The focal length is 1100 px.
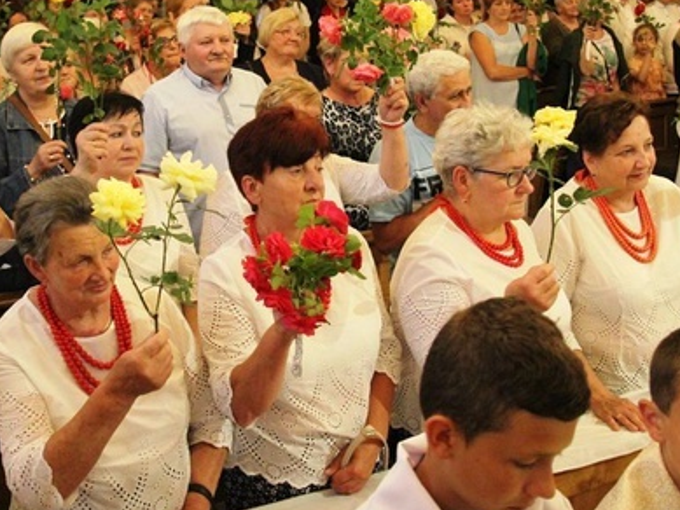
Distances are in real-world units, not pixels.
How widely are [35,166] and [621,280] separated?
5.48ft

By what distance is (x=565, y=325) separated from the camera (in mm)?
2673

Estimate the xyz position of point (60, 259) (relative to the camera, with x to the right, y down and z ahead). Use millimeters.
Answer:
(-547, 9, 2113)

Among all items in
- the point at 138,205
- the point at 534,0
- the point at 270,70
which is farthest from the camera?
the point at 534,0

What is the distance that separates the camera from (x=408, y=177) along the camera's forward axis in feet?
10.3

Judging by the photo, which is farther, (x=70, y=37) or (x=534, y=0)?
(x=534, y=0)

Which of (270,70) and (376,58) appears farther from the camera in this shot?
(270,70)

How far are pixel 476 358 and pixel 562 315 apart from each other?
130 centimetres

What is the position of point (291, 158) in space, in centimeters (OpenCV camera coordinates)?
(-11, -21, 242)

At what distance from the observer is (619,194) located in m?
2.98

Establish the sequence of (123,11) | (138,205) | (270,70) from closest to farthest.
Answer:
1. (138,205)
2. (270,70)
3. (123,11)

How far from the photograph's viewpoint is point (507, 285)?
2.48 meters

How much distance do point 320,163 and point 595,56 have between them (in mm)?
4651

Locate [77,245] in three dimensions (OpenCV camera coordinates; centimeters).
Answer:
(-51, -2, 211)

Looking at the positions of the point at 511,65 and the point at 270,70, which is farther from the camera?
the point at 511,65

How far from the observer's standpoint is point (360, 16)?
357cm

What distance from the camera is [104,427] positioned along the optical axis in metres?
1.91

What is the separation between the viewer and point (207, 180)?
80.0 inches

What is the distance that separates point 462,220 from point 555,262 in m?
0.38

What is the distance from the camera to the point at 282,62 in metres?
4.49

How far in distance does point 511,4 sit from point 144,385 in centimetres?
517

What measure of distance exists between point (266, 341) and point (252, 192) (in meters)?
0.54

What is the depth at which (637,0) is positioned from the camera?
29.7 ft
